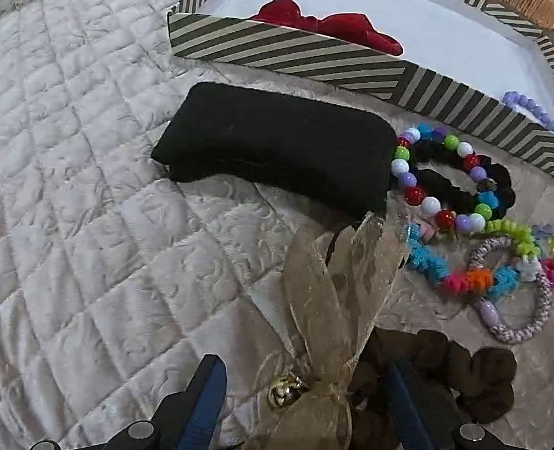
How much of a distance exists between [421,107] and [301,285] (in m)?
0.152

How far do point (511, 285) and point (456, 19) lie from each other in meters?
0.306

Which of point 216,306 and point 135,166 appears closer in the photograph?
point 216,306

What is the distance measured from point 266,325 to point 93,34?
10.78 inches

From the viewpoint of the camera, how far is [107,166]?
165mm

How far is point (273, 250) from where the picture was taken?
5.89 inches

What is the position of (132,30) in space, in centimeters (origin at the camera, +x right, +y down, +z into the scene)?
(-11.7, -16.2, 23.6)

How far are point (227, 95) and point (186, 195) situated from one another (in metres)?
0.051

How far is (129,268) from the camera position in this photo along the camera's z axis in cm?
13.9

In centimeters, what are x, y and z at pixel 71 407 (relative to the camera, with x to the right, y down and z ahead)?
(-8.7, 7.0, 11.2)

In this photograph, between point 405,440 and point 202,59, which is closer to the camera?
point 405,440

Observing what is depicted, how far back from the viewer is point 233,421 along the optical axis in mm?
116

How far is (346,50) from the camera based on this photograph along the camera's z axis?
181mm

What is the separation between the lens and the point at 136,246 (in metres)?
0.144

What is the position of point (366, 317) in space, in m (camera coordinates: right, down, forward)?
(0.029, 0.029, 0.107)

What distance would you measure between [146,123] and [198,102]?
0.043 meters

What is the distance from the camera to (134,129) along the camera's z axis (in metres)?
0.180

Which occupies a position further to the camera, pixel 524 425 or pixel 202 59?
pixel 202 59

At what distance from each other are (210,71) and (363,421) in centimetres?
21.0

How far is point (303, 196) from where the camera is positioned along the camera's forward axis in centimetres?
16.5

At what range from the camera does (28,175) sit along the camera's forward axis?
161mm

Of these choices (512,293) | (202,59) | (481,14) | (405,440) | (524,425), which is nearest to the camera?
(405,440)

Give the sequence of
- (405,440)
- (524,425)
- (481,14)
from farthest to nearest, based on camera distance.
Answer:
1. (481,14)
2. (524,425)
3. (405,440)
